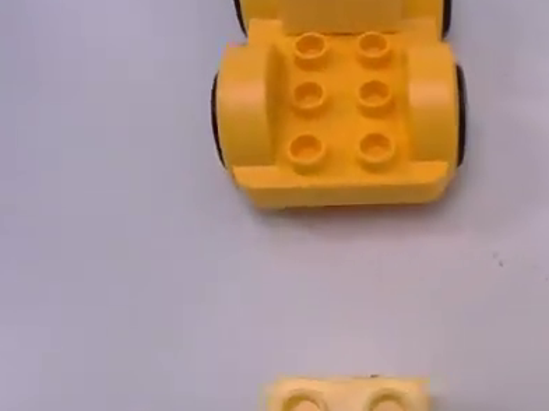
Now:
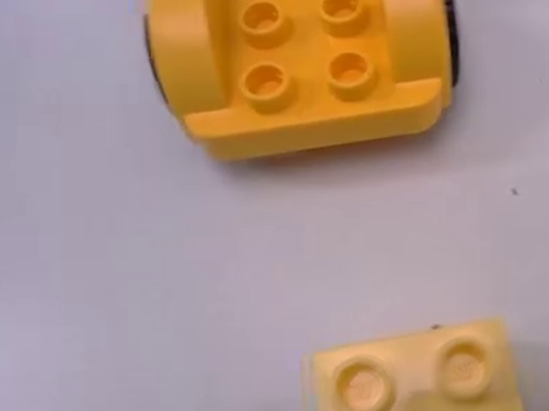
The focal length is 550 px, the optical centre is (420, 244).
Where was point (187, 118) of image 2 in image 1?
[236, 169]
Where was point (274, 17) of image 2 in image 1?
[318, 95]
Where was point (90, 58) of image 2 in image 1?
[151, 102]
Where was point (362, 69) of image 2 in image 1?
[385, 147]
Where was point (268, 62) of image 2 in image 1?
[311, 132]
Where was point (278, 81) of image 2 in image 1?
[316, 149]
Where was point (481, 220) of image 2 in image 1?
[469, 281]
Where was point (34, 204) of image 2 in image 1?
[88, 223]
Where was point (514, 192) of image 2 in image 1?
[498, 262]
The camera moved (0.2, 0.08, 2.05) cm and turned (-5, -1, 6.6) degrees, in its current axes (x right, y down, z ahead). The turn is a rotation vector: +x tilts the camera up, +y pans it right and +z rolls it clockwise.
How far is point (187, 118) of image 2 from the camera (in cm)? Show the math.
Same point in image 1: (236, 169)
Lens distortion: small
Corrected for the turn = (236, 169) rotated by (5, 1, -6.6) degrees = (234, 142)
Shift in x = 234 - 187 = 47 px
Pixels from centre = 234 - 420 = -186 px
Depth = (focal length × move right - pixels from centre × move ahead) / shift = (550 × 0.2 - (-186) × 2.05) / 47 = (110 - (-381.3)) / 47 = 491.3 / 47 = 10.5 cm
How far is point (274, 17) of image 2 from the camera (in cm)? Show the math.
Same point in image 1: (318, 95)
Lens distortion: small
Corrected for the turn = (318, 95) rotated by (5, 1, -6.6) degrees = (306, 55)
Shift in y = 55 - 17 = 38 px
Pixels from centre = 55 - 244 = -189 px
Depth = (focal length × move down - pixels from centre × move ahead) / shift = (550 × 0.08 - (-189) × 2.05) / 38 = (44 - (-387.45)) / 38 = 431.45 / 38 = 11.4 cm
